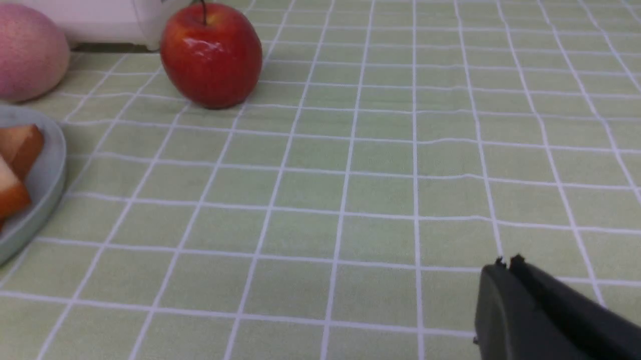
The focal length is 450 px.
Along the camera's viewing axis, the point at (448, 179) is 315 mm out.
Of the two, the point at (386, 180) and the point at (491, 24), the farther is the point at (491, 24).
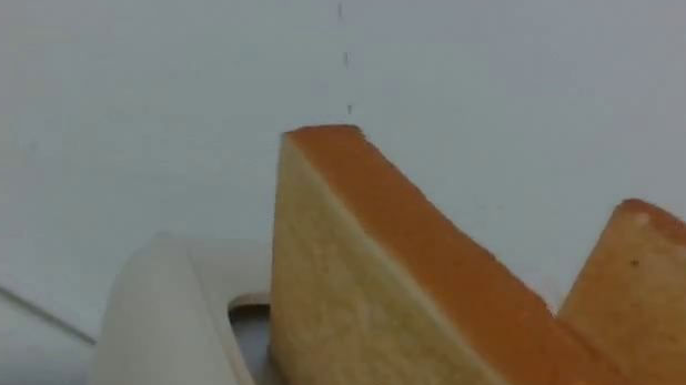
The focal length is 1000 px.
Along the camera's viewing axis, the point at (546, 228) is 498 mm out.
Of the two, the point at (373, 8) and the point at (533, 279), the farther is the point at (533, 279).
